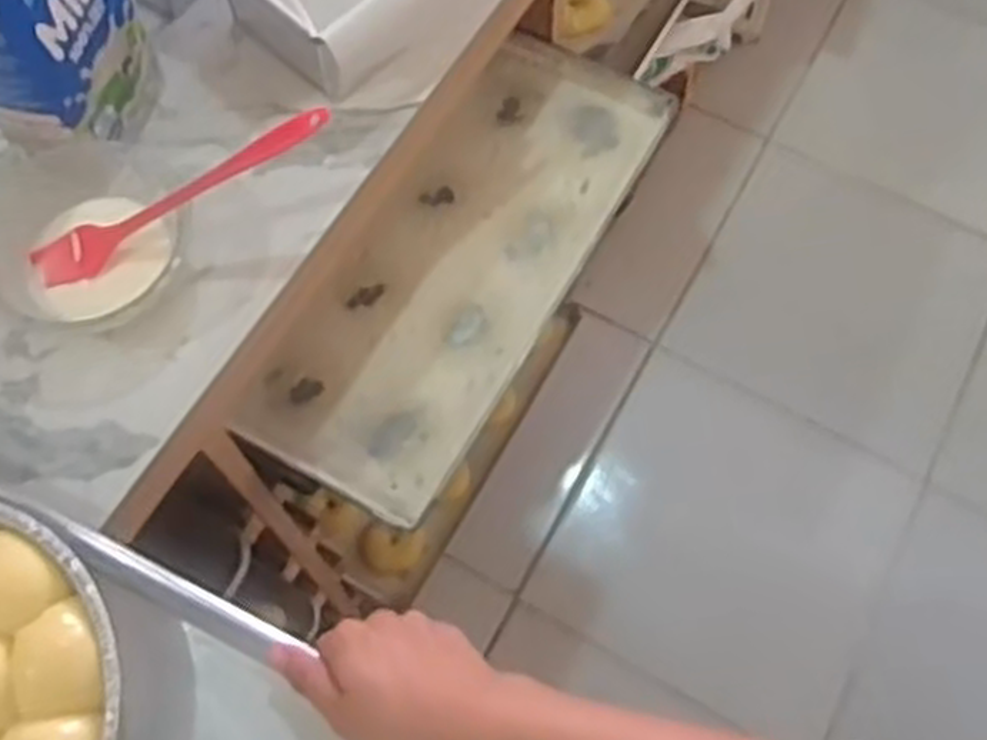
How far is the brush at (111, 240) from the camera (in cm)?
62.0
